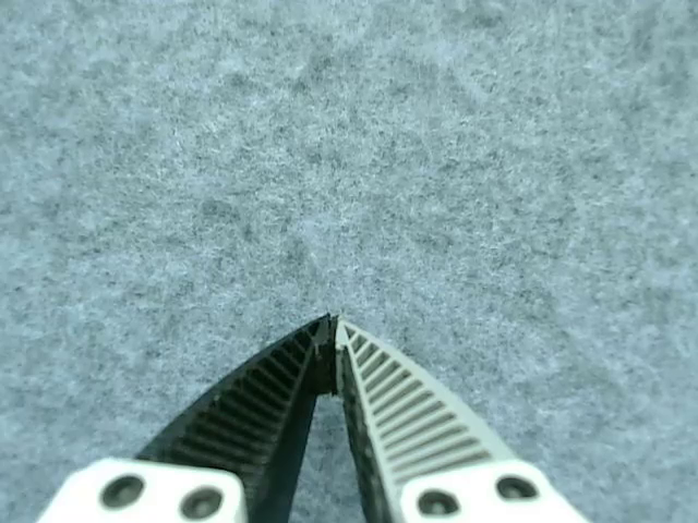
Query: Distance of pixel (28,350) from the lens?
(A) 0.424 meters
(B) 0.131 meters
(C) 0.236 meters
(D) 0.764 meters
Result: (B)
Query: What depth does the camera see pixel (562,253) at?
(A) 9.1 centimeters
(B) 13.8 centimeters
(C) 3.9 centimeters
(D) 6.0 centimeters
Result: (B)
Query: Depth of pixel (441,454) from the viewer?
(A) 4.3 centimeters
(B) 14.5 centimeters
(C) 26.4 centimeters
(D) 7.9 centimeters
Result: (D)
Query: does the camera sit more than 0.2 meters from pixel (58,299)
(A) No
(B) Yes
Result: (A)
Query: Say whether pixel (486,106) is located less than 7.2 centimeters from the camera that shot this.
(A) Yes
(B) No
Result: (B)
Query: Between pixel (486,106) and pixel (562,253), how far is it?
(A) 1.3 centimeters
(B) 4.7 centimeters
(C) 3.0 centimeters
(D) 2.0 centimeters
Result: (B)
